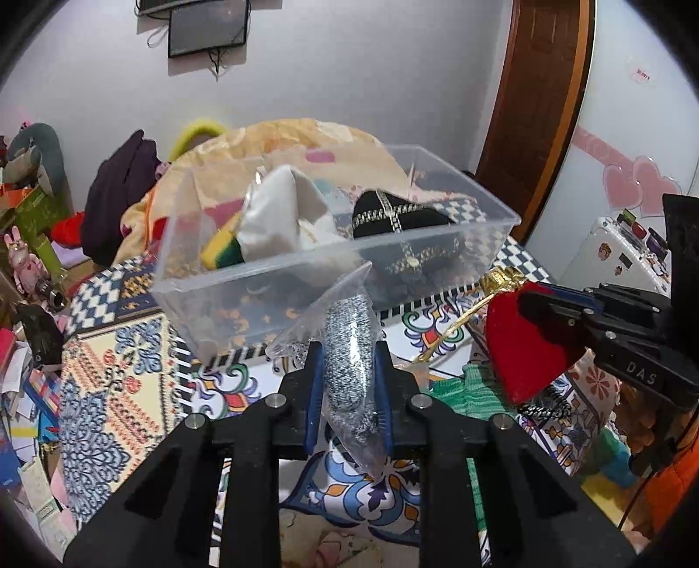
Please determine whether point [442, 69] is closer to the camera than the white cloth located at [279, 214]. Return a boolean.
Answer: False
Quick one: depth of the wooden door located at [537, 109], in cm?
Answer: Roughly 130.9 cm from the viewpoint.
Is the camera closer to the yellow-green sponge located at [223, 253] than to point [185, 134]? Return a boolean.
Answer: True
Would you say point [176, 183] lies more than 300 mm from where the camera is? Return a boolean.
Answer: True
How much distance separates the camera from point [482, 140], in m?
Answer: Maybe 1.937 m.
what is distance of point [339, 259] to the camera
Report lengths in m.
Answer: It's 0.142 m away.
